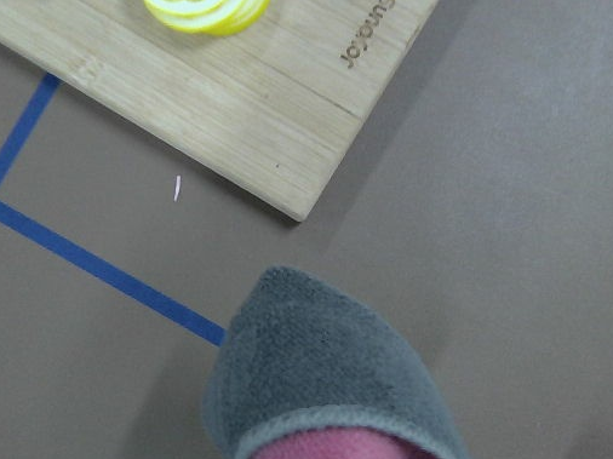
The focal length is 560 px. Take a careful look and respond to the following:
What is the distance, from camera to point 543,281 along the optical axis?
311 millimetres

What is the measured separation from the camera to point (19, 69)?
33.2 cm

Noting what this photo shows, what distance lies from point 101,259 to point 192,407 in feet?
0.318

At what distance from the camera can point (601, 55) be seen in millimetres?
323

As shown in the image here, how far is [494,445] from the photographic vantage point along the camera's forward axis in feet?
0.992

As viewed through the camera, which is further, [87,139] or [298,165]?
[87,139]

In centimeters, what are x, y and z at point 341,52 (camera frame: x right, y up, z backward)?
(1.9, 9.8, -31.1)

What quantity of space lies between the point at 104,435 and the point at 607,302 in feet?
0.943

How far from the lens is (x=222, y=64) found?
31.2 centimetres

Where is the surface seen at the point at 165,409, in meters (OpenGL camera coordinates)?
(-0.077, -0.099, -0.309)

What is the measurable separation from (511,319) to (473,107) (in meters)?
0.123

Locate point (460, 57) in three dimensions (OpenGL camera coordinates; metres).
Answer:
(0.090, 0.100, -0.325)

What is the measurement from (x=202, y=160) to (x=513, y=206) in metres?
0.176

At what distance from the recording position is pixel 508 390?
30.5 cm

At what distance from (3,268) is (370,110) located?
0.225 meters

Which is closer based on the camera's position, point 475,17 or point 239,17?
point 239,17

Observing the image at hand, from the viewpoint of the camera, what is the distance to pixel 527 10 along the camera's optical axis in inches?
12.87

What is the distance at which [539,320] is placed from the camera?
0.309 m

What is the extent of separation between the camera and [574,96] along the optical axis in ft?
1.054

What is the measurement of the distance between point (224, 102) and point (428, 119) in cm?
11.6
